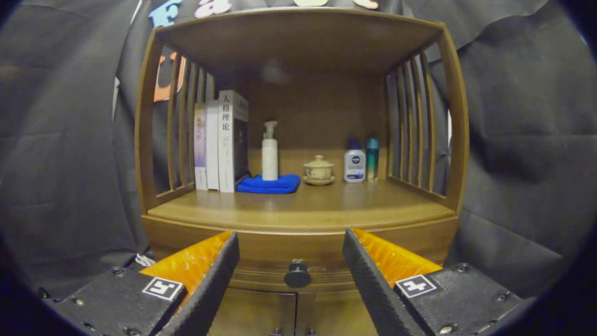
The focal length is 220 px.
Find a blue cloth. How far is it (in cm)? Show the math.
Pixel: (281, 186)
Edges: (237, 186), (299, 183)
Apparent size = √((299 - 237)² + (186 - 183)²) = 62 px
Actual size ≈ 14.8 cm
Depth = focal length × actual size / apparent size = 220 × 14.8 / 62 = 52.5 cm
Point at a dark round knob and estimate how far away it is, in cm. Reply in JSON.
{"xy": [296, 277], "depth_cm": 22.4}
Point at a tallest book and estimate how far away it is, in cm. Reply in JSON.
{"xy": [233, 102], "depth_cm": 48.4}
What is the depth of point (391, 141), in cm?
59.2
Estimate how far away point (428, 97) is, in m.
0.37
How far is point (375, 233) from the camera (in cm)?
27.2
